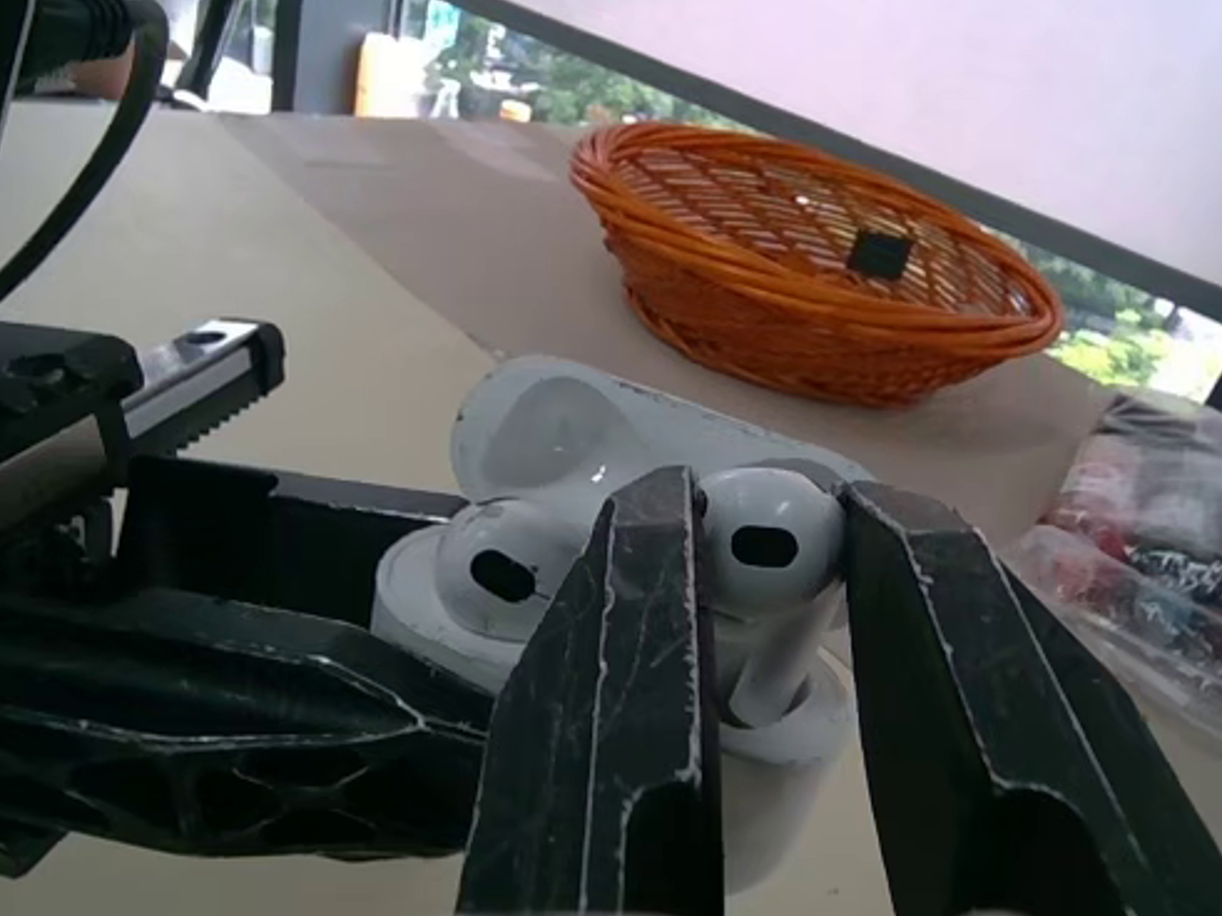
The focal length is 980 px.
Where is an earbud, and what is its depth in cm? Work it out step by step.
Location: (506, 553)
Edges: (467, 625), (531, 504)
Apparent span = √((531 − 467)² + (625 − 504)²) = 137 px
Real span ≈ 1.5 cm
Depth = focal length × real span / apparent span = 980 × 1.5 / 137 = 10.7 cm
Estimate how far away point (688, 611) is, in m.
0.071
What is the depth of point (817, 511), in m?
0.096
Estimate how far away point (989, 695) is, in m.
0.064
